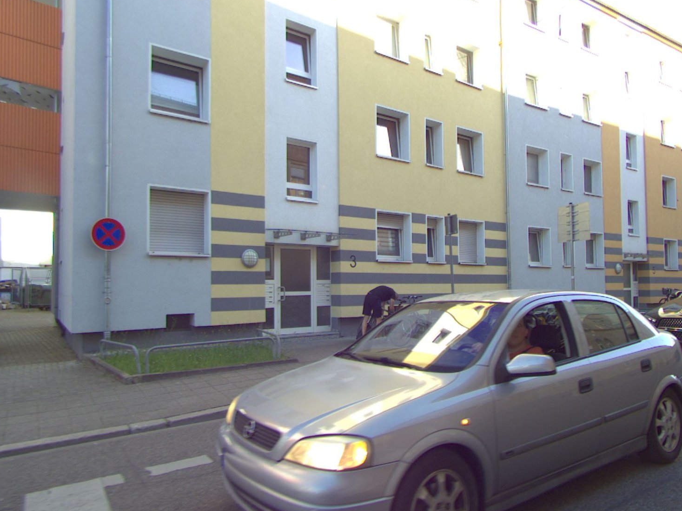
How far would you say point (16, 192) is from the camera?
12.2m

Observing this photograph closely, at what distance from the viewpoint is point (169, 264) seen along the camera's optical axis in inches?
364

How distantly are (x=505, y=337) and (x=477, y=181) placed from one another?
40.0 feet

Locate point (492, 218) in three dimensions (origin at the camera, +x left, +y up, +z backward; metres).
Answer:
(-5.00, 1.17, -15.24)

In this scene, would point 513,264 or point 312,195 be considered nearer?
point 312,195

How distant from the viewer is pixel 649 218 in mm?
20541

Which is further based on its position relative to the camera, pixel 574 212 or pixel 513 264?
pixel 513 264

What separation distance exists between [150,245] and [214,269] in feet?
4.48

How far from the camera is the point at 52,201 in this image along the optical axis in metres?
12.5

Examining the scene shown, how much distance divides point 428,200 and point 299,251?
4.07 metres

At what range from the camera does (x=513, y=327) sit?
348cm

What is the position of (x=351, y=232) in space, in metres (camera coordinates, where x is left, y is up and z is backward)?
(-0.27, 0.56, -11.89)

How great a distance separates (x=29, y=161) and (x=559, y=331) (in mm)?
13021

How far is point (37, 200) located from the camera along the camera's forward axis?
44.0ft

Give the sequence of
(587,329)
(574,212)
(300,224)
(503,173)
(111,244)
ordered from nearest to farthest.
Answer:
(587,329) → (111,244) → (300,224) → (574,212) → (503,173)

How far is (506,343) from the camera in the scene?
3456 mm

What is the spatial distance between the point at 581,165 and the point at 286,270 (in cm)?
1343

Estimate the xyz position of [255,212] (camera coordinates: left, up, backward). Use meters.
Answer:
(1.95, 0.93, -10.38)

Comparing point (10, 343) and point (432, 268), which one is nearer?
point (10, 343)

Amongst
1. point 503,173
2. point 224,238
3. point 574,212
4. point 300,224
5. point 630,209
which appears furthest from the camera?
point 630,209

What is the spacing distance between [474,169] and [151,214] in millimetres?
10195

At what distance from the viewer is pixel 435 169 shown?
13.8 m

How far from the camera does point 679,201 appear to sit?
22.6 meters
